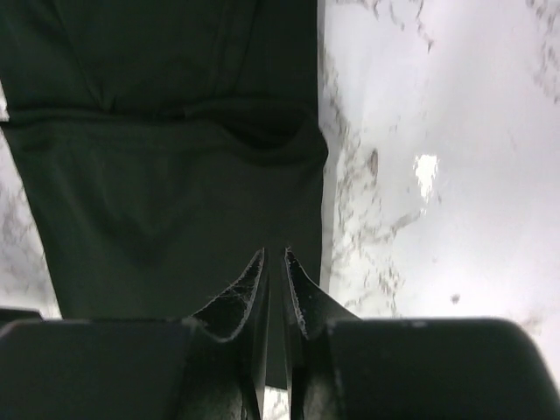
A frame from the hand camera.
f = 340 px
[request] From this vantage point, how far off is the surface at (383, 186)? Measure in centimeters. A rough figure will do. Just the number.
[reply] 19
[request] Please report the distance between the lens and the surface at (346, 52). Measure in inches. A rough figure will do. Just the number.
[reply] 7
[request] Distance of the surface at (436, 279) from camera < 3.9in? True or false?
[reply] false
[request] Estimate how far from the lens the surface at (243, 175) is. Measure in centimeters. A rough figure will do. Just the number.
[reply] 21
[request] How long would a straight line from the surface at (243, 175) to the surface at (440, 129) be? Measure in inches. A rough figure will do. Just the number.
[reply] 4
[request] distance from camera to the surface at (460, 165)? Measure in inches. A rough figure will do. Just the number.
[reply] 7
